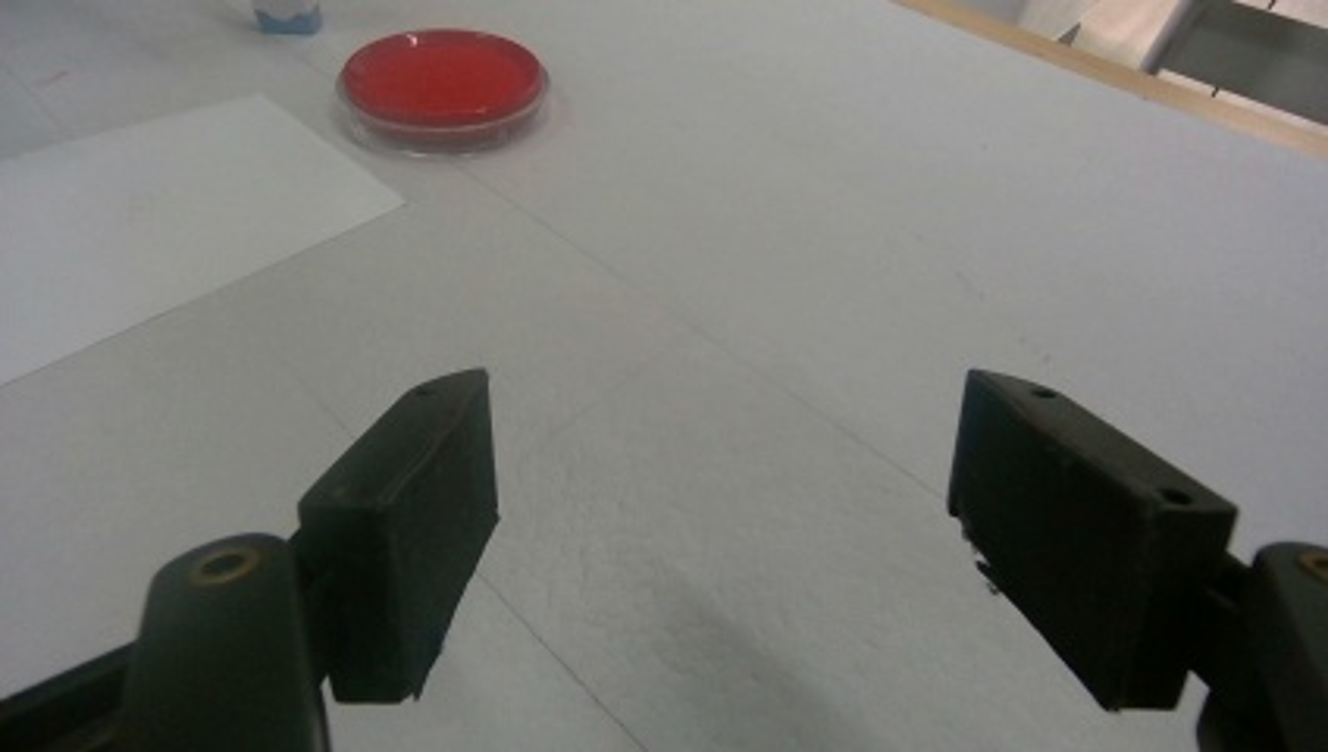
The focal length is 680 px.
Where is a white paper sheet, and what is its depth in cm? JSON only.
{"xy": [139, 220], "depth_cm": 21.1}
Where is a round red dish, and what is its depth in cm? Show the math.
Pixel: (443, 83)
Edge pixels: (339, 87), (546, 87)
Span in the image = 546 - 339 = 207 px
Actual span ≈ 7.5 cm
Depth = focal length × actual span / span in the image = 680 × 7.5 / 207 = 24.6 cm
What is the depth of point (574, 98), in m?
0.288
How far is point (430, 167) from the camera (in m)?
0.245
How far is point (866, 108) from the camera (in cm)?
30.5
